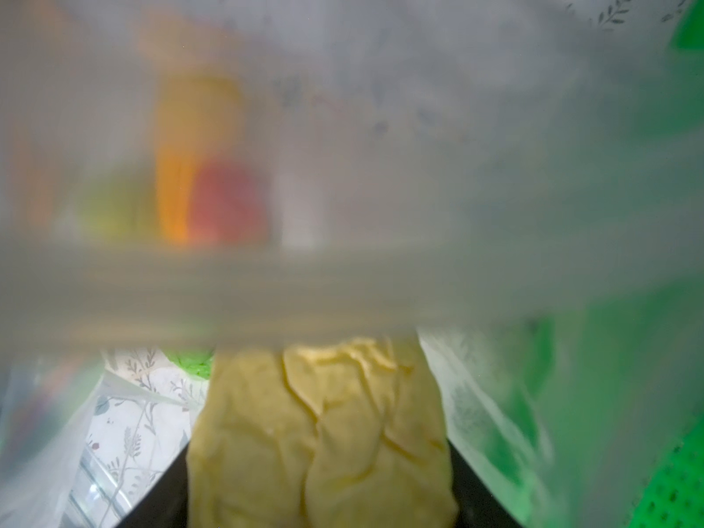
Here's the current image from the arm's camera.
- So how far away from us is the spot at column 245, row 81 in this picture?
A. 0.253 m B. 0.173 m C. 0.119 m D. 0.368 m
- A
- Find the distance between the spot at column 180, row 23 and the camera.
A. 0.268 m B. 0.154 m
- A
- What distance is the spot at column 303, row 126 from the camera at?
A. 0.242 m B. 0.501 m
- A
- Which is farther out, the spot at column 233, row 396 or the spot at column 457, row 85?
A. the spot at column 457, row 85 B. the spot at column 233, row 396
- A
